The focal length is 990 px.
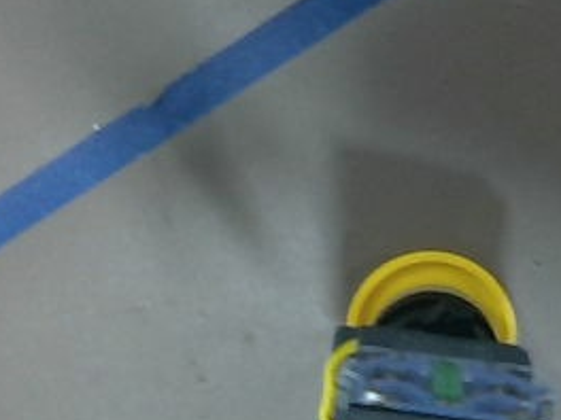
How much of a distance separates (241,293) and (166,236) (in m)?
0.02

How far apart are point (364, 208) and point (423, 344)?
5.2 centimetres

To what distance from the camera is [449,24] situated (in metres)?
0.21

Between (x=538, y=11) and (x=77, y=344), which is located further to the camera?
(x=77, y=344)

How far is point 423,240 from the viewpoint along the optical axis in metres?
0.23

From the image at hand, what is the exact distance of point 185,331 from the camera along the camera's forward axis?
0.24m

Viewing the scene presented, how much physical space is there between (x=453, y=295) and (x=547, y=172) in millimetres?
36

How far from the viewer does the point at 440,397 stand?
16.5 centimetres

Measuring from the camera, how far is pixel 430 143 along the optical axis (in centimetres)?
22.2

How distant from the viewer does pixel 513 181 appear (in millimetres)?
221

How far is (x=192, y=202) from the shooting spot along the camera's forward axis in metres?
0.23

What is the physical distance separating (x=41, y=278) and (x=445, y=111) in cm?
10.1

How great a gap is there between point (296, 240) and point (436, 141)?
40 mm

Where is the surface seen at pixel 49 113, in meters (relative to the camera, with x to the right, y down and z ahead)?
(-0.052, -0.022, 0.232)

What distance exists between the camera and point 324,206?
0.23 metres

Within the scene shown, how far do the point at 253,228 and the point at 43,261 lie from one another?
0.05m

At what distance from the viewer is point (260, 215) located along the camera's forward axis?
0.23m

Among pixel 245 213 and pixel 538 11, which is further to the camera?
pixel 245 213

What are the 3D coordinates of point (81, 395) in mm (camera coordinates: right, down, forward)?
(-46, 43, 247)

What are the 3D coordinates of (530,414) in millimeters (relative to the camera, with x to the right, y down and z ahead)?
(41, 34, 162)

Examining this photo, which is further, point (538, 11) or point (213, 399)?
point (213, 399)
